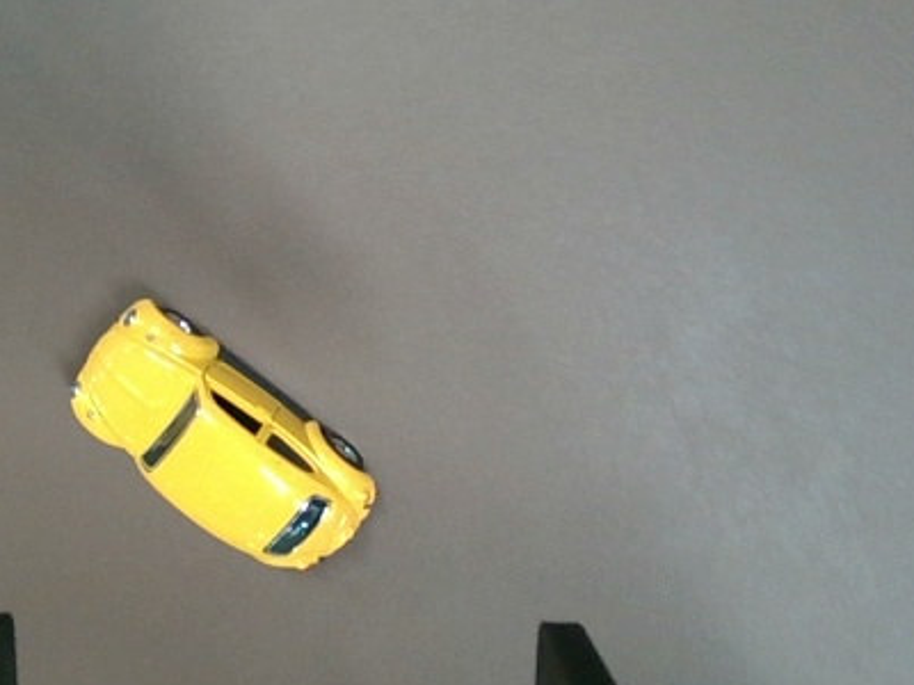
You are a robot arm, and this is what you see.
[INFO] the yellow beetle car @ (243, 462) width (real) (mm): 51
[INFO] true length of the yellow beetle car @ (243, 462) (mm): 103
[INFO] viewer distance to the yellow beetle car @ (243, 462) (mm): 268
